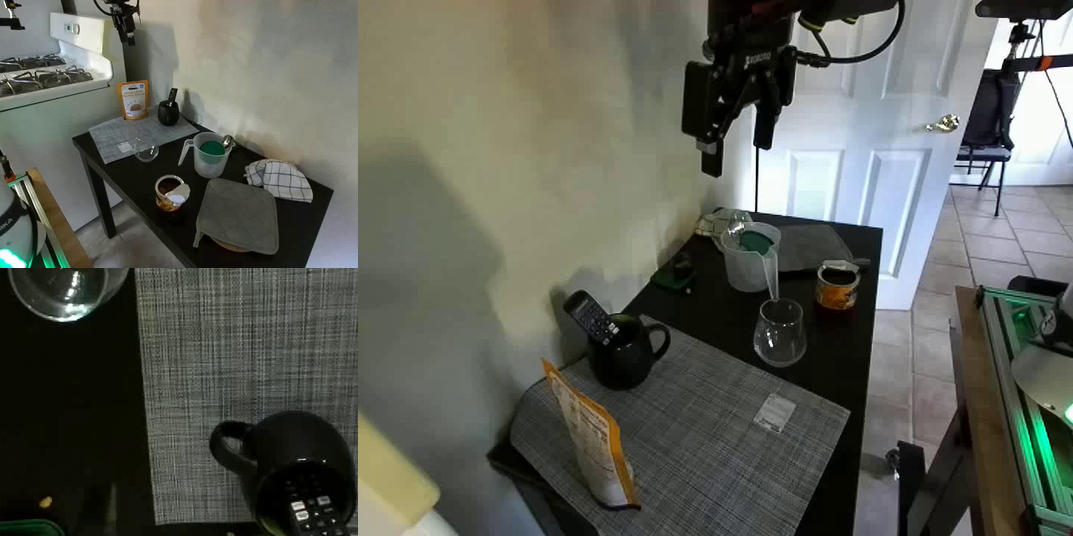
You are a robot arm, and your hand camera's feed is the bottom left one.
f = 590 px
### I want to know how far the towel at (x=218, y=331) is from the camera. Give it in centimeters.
55.2 centimeters.

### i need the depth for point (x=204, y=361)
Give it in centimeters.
56.5 centimeters.

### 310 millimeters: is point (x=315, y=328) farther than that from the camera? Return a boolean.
True

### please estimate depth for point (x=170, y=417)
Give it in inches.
23.3 inches.

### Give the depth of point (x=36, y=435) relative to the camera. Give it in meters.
0.599 meters.

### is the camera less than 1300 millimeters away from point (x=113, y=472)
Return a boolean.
True

